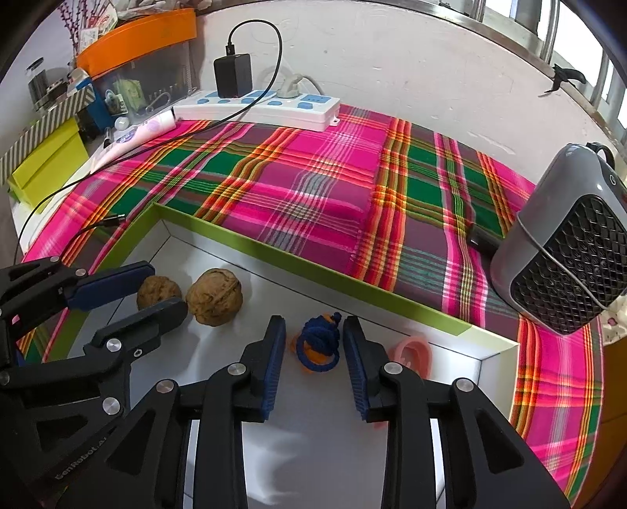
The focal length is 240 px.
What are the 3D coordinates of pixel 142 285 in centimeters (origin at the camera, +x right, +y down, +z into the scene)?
(-9.8, 1.3, 11.4)

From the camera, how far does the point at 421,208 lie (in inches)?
7.53

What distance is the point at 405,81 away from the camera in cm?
29.0

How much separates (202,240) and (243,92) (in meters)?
0.267

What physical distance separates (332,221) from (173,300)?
0.393 ft

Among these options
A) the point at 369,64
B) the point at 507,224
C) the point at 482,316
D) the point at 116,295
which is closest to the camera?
the point at 116,295

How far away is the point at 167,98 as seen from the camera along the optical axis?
33.7 cm

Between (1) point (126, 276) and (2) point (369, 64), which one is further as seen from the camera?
(2) point (369, 64)

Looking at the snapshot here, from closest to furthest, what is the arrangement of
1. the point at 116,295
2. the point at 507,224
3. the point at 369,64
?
the point at 116,295
the point at 507,224
the point at 369,64

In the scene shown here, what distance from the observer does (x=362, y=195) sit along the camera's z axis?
0.193 m

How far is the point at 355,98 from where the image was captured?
34.8 centimetres

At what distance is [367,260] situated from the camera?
0.157m

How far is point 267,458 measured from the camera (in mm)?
90

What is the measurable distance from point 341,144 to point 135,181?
0.769 ft

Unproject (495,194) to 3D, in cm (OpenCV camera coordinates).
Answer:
(22.2, -8.2, 22.1)

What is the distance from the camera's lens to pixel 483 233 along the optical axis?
0.560 feet

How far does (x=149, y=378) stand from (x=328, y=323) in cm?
11.0

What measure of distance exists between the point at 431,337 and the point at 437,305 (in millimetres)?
31

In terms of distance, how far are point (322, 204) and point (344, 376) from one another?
4.96 inches

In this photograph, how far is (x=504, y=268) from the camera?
12.6cm

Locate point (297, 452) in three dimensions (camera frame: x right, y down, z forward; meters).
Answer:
(-0.007, 0.094, 0.093)

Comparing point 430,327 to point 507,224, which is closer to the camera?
point 430,327

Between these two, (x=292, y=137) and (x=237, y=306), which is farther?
(x=292, y=137)
